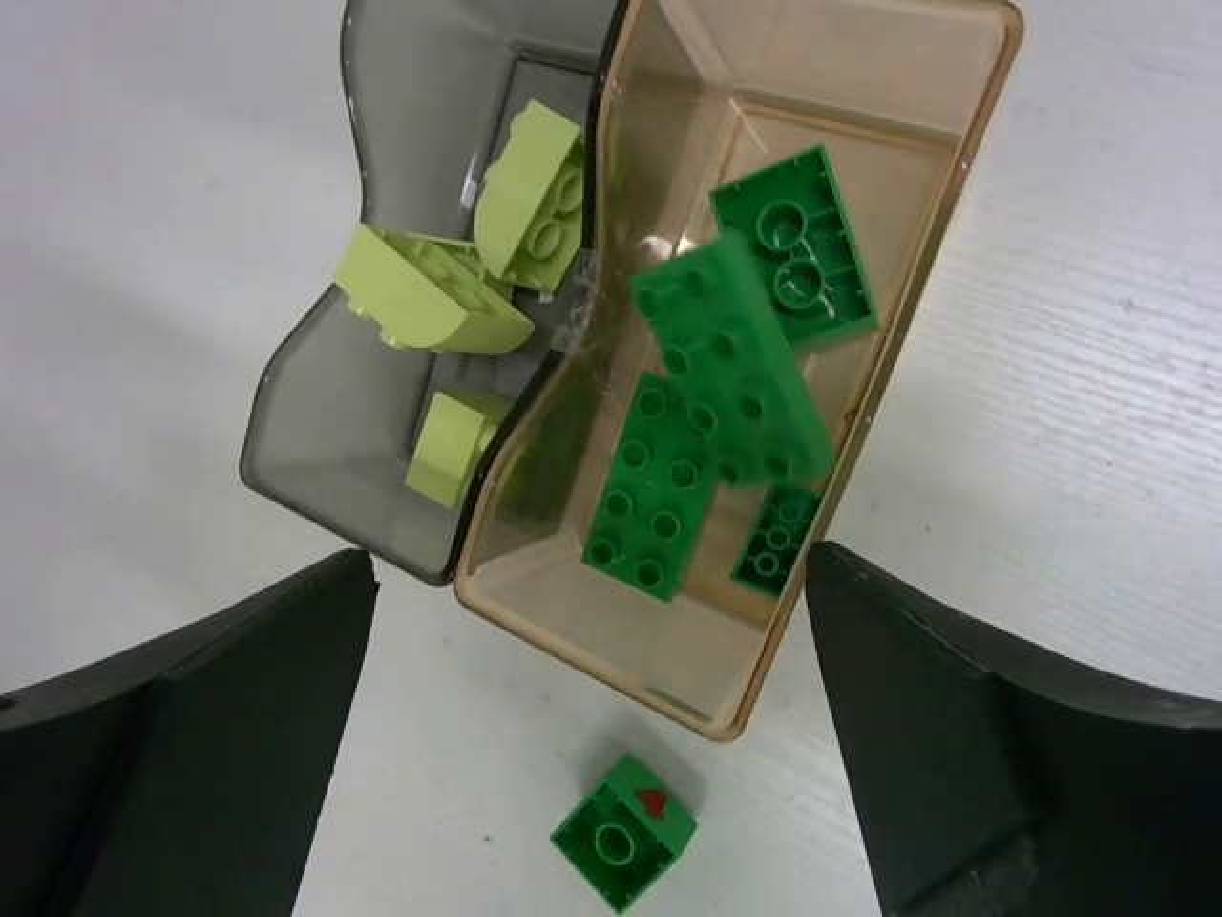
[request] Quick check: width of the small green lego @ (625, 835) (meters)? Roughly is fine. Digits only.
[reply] 0.04
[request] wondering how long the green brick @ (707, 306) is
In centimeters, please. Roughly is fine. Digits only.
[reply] 6
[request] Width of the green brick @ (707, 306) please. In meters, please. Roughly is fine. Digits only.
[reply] 0.03
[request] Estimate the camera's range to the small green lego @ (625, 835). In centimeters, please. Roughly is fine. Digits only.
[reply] 23
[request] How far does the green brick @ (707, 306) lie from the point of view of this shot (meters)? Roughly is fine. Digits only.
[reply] 0.18
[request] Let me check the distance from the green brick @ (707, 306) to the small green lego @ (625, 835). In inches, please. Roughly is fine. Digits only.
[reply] 6
